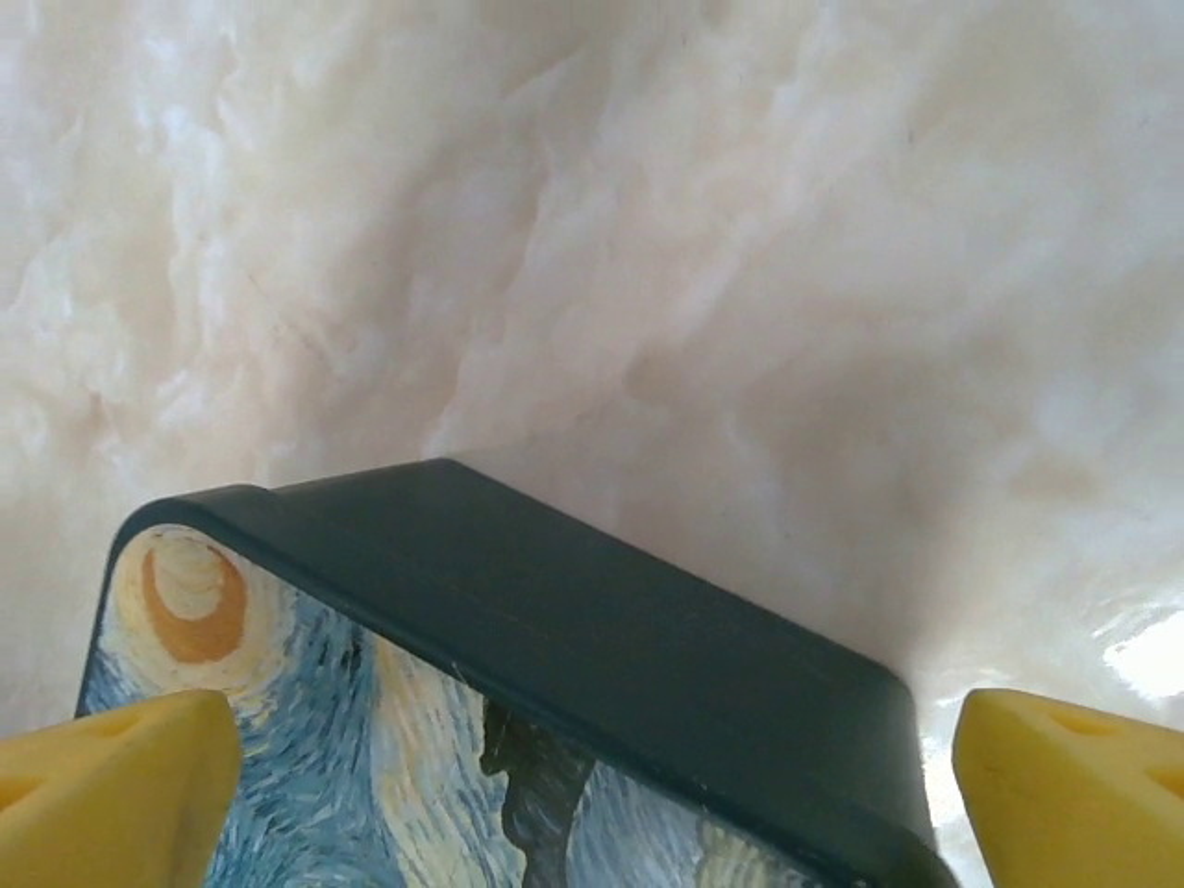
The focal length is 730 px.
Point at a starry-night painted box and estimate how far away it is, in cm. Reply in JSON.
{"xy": [483, 694], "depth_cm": 8.7}
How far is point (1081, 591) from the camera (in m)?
0.13
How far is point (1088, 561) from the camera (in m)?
0.13
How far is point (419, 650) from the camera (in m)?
0.09
